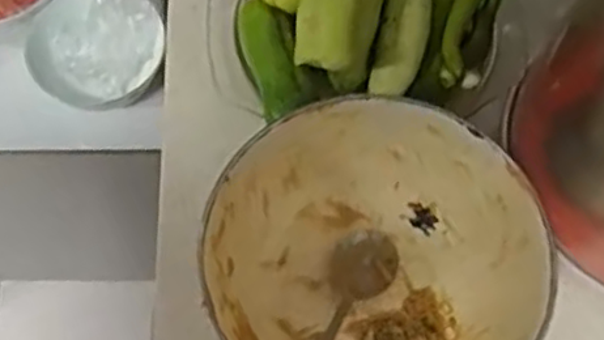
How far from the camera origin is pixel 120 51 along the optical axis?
25.73 inches

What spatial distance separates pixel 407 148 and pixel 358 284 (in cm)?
9.6

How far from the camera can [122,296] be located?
120.2cm

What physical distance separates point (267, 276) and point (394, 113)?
13.8 cm

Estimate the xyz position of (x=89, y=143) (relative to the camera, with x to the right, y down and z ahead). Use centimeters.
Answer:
(-17.7, -2.2, 65.1)

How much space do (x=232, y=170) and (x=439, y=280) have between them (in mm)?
167

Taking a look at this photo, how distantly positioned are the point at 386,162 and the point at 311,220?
65 millimetres

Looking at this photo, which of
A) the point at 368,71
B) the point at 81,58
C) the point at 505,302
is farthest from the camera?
the point at 81,58

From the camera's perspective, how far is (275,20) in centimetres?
55.6

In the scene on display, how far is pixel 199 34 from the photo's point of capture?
61.5cm

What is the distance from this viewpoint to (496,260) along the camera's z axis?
20.68 inches

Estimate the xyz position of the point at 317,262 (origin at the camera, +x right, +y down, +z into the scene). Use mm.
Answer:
(10, 63, 551)

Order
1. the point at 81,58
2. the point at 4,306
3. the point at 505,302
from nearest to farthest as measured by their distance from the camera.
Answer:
the point at 505,302, the point at 81,58, the point at 4,306

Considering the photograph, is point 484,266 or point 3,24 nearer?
point 484,266

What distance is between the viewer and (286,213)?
558mm

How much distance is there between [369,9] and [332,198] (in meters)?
0.131

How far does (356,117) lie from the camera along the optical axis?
0.525m

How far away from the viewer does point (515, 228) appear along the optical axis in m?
0.507

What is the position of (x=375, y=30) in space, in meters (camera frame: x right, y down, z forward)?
(0.050, -0.095, 0.550)

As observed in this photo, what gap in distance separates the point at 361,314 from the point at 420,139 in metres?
0.123

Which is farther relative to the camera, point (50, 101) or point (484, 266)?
point (50, 101)

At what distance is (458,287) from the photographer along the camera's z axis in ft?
1.787

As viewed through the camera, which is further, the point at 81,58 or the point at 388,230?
the point at 81,58
